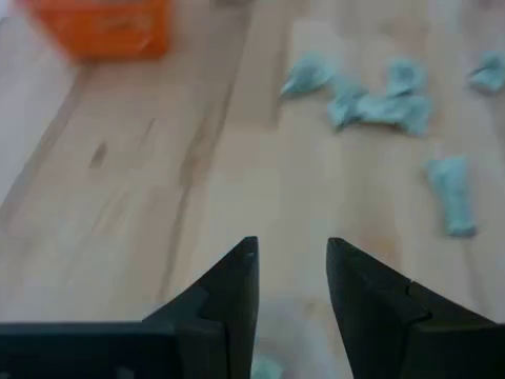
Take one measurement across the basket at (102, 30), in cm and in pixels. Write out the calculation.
Real size ≈ 9.3 cm
Edge pixels: (45, 30), (168, 30)
Apparent size = 168 − 45 = 123 px
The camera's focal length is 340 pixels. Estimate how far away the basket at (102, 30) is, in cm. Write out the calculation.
Depth = focal length × real size / apparent size = 340 × 9.3 / 123 = 25.7 cm
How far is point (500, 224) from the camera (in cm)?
23.1
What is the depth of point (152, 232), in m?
0.217
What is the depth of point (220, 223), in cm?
22.3
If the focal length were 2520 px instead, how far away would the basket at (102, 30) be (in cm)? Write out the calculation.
Depth = focal length × real size / apparent size = 2520 × 9.3 / 123 = 190.5 cm
